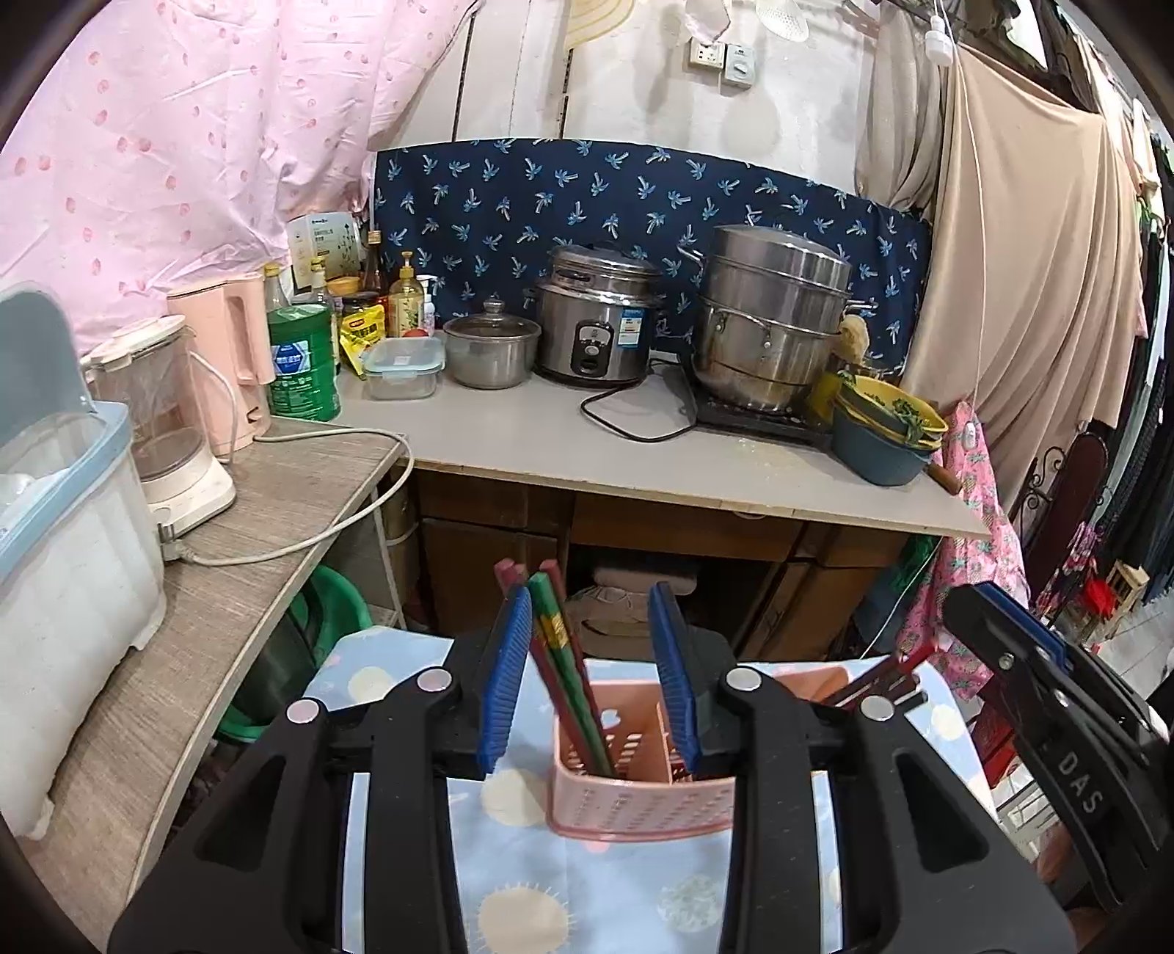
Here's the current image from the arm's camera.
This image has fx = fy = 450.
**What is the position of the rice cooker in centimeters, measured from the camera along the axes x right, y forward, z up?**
[1.5, 77.9, 31.3]

